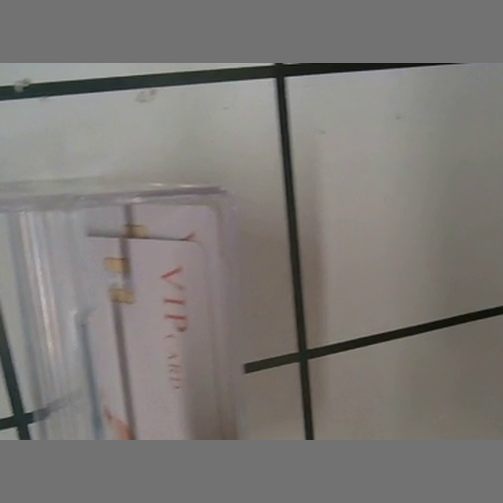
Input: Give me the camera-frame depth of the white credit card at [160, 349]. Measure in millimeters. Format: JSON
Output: {"answer_mm": 128}
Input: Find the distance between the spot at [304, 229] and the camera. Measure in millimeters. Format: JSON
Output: {"answer_mm": 190}
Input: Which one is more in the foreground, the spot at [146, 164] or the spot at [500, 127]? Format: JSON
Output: {"answer": "spot at [146, 164]"}
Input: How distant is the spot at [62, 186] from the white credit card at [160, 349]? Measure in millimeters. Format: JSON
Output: {"answer_mm": 66}
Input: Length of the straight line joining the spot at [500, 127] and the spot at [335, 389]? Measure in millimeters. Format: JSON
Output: {"answer_mm": 118}
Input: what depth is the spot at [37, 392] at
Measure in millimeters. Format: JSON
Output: {"answer_mm": 169}
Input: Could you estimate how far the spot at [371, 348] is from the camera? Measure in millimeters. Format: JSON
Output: {"answer_mm": 207}
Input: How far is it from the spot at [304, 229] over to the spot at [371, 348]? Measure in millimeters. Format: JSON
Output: {"answer_mm": 56}
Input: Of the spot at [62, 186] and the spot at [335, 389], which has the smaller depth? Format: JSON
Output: {"answer": "spot at [62, 186]"}
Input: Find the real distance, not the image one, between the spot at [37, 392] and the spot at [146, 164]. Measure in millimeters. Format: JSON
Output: {"answer_mm": 81}
